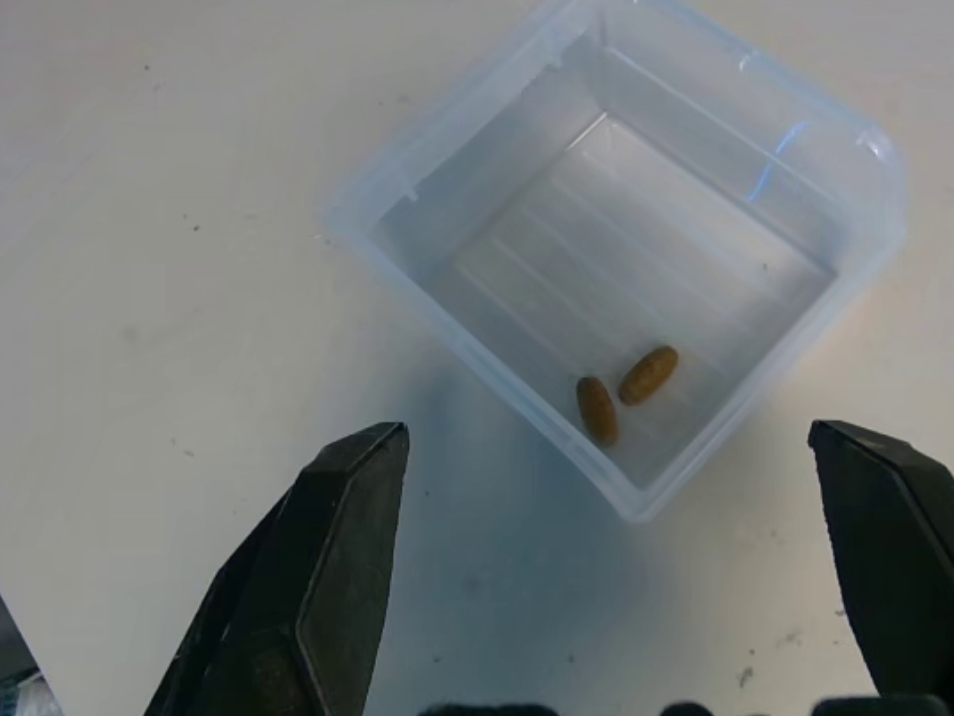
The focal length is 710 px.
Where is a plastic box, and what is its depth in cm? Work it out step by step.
Location: (620, 244)
Edge pixels: (477, 375), (778, 64)
Span in pixels = sqrt((778 - 477)**2 + (375 - 64)**2) = 433 px
Actual span ~ 11.7 cm
Depth = focal length * actual span / span in pixels = 710 * 11.7 / 433 = 19.2 cm
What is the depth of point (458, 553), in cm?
17.1
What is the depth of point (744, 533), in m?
0.164
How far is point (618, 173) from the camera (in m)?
0.203
